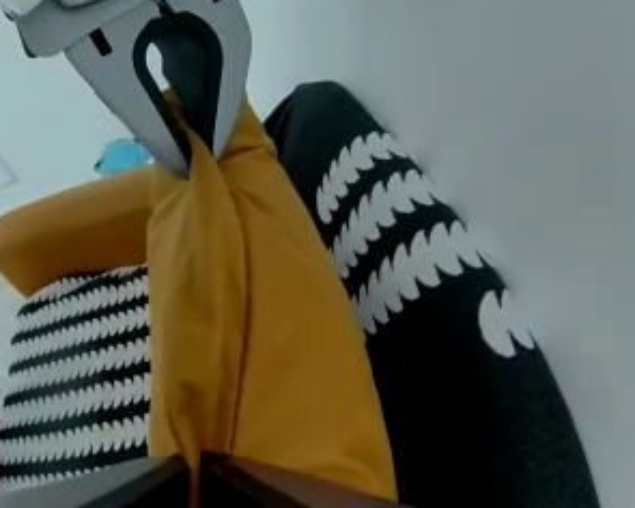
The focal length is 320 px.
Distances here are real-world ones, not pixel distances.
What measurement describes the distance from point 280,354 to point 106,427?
401 mm

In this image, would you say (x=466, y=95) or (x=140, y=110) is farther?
(x=466, y=95)

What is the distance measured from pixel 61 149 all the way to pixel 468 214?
122.5 cm

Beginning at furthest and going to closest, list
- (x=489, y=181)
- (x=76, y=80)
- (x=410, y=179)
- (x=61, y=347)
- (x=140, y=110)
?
(x=76, y=80)
(x=61, y=347)
(x=410, y=179)
(x=489, y=181)
(x=140, y=110)

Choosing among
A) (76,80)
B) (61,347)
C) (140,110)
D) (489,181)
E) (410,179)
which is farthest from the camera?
(76,80)

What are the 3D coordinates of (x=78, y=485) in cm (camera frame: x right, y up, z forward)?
(-5.8, -6.1, 5.5)

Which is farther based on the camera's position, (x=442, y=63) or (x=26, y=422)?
(x=26, y=422)

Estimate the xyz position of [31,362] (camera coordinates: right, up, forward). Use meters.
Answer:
(-0.485, -0.187, 0.391)

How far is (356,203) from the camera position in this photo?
32.0 centimetres

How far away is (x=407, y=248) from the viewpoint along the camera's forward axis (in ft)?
0.888

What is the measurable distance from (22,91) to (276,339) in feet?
3.914

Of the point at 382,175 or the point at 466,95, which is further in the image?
the point at 382,175

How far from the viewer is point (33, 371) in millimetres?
382

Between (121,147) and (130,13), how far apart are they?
1.002 m

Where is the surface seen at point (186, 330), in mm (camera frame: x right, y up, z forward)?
(-52, -31, 121)

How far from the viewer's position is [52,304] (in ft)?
1.500

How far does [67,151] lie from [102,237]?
2.476 ft

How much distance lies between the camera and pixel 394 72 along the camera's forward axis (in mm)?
310

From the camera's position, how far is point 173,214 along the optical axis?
15.7 centimetres

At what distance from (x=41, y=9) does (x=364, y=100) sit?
0.340 meters

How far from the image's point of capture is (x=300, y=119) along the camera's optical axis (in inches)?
16.58

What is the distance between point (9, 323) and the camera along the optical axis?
76.2 centimetres

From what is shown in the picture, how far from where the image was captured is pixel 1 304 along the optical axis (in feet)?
2.630
